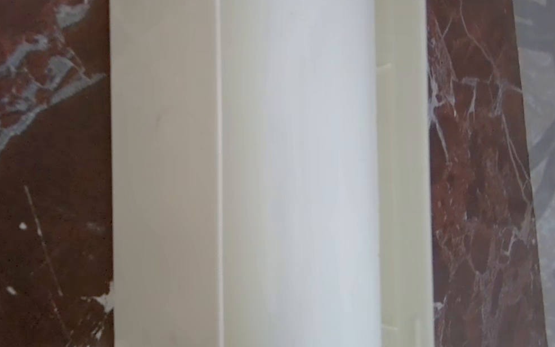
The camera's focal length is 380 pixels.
**Camera-to-point at (21, 273) range?
Options: 89.9 cm | 10.2 cm | 43.5 cm | 21.0 cm**
10.2 cm

**How far does the point at (89, 139) lie from the point of view of this shot?
Options: 12.0 cm | 23.8 cm**
12.0 cm

**More than 6 cm between the camera and the point at (98, 110)?
Options: No | Yes**
Yes

**At what distance from the camera does the point at (438, 176) appear?
Options: 29.2 cm | 15.2 cm**
29.2 cm

**The point at (48, 164) — depth?
Options: 5.1 cm | 11.0 cm**
11.0 cm

